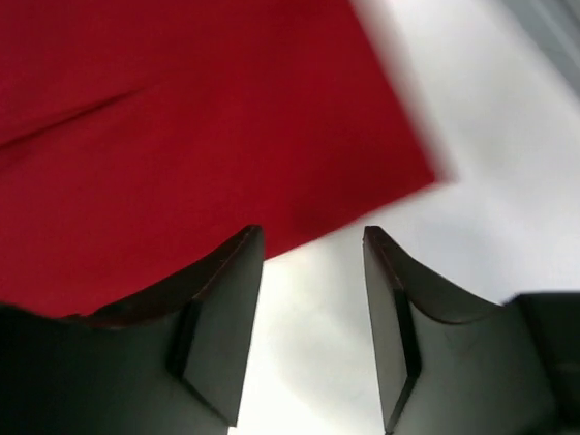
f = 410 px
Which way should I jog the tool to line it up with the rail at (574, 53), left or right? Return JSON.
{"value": "right"}
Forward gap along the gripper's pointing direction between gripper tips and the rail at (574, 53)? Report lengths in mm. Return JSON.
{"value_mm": 79}
